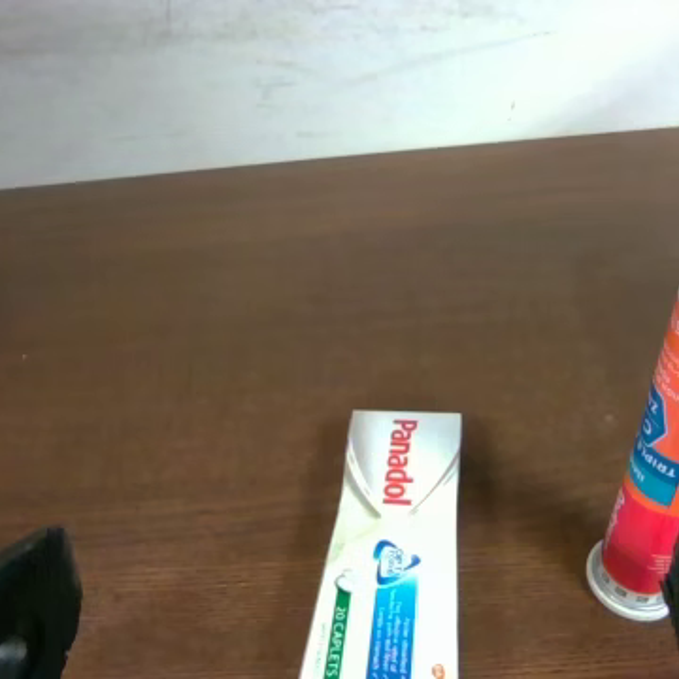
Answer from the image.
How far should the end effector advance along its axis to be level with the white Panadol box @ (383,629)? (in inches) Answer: 2.7
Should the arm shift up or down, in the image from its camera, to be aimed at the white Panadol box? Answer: down
